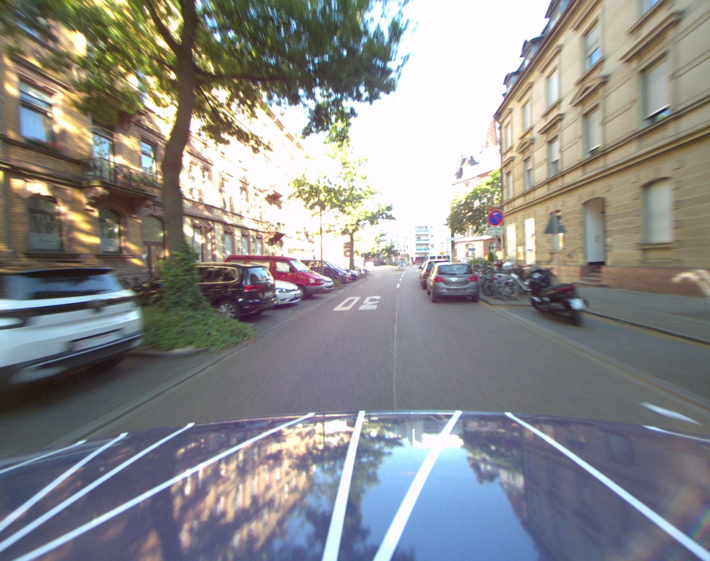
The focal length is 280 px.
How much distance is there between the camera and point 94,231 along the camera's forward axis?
1130 centimetres

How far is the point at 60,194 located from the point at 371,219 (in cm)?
2077

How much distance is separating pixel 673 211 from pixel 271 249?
26204mm

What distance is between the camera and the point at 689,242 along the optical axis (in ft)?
25.9

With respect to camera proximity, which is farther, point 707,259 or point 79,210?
point 79,210

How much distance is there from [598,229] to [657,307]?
622 cm

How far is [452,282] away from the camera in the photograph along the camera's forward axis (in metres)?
9.91

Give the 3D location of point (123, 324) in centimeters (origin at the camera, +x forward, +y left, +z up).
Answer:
(415, 327, -61)

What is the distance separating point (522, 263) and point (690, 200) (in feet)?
36.5

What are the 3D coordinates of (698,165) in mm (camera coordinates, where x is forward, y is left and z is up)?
(7493, -9525, 3169)

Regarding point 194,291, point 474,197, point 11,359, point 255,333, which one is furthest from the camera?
point 474,197

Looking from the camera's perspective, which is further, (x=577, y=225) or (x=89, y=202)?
(x=577, y=225)

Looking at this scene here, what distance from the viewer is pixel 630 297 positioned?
30.8ft

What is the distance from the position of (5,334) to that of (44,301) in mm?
503

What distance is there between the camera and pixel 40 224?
535 inches

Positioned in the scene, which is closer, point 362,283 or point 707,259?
point 707,259

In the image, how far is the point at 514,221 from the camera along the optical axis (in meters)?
19.5

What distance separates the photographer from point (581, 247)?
1260cm

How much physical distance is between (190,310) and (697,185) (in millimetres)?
13444

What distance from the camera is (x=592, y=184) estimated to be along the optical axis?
11527mm

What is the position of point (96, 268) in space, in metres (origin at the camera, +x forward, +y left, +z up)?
(11.33, 10.03, 0.48)

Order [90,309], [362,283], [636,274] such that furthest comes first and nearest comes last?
[362,283], [636,274], [90,309]

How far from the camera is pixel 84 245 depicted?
10957mm
